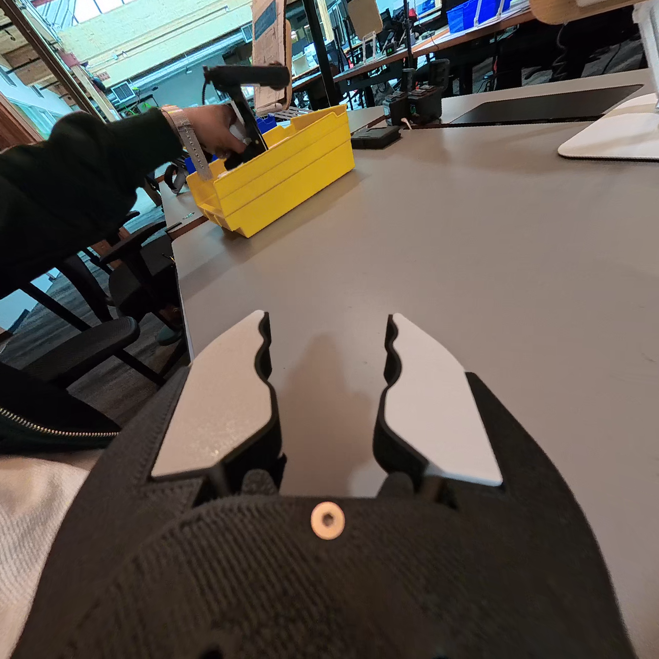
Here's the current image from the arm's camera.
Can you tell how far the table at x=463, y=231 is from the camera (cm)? ~29.4 centimeters
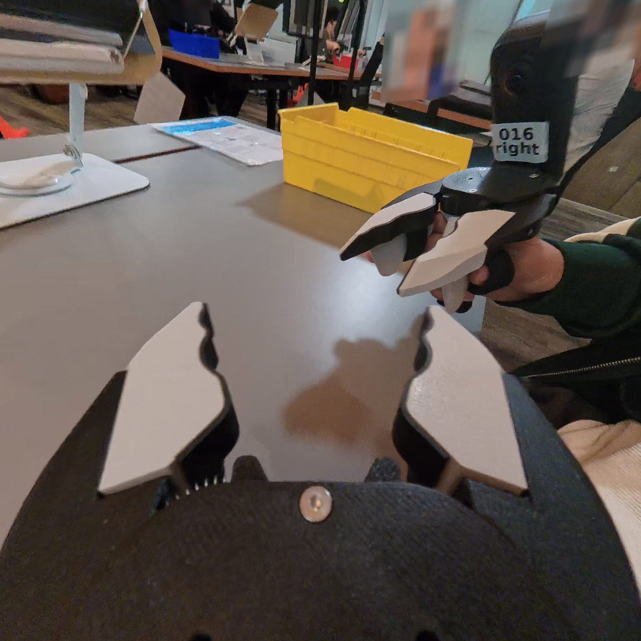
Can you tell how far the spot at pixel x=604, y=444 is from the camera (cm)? ~22.3 centimeters
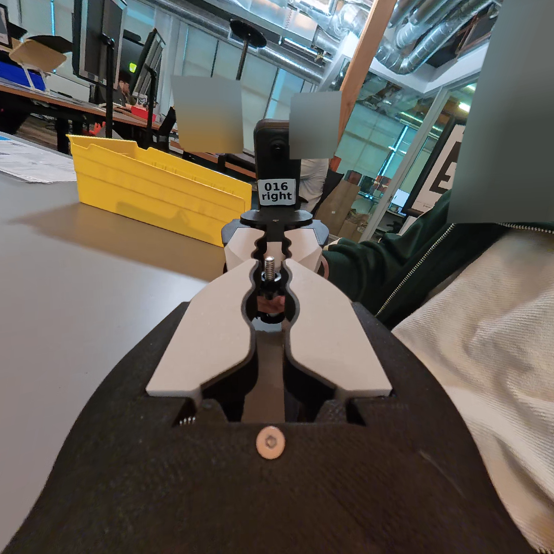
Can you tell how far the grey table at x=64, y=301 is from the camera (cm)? ~22.2 centimeters
